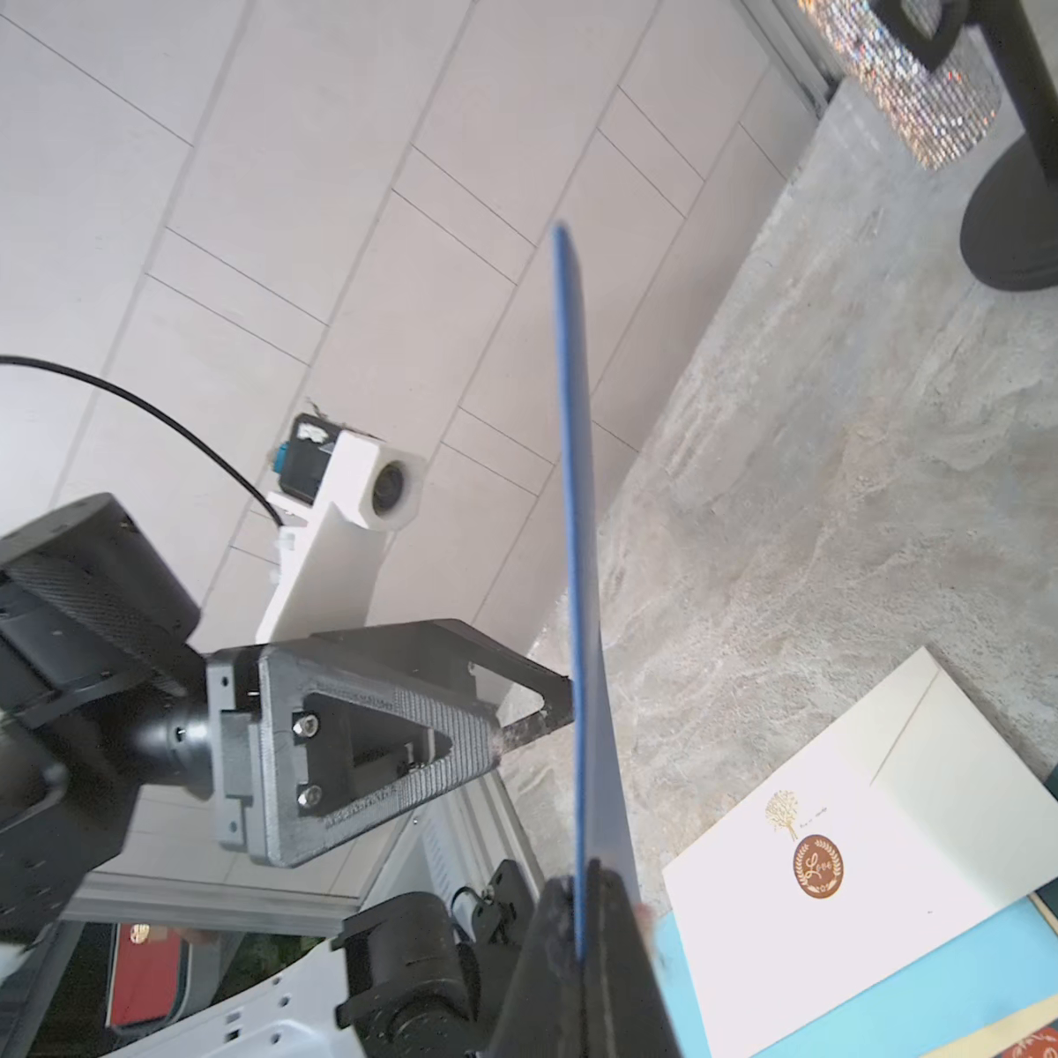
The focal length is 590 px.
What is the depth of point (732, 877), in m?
0.372
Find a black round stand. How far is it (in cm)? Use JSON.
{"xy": [1046, 229], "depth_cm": 34.4}
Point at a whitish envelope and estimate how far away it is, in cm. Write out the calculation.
Position in the image: (905, 828)
Edge pixels: (699, 1007), (1009, 749)
Size in the image = √((1009 − 699)² + (1007 − 749)²) = 403 px
Actual size ≈ 22.7 cm
Distance = focal length × actual size / size in the image = 590 × 22.7 / 403 = 33.2 cm
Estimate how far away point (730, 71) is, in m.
0.595
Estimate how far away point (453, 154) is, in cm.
53.9
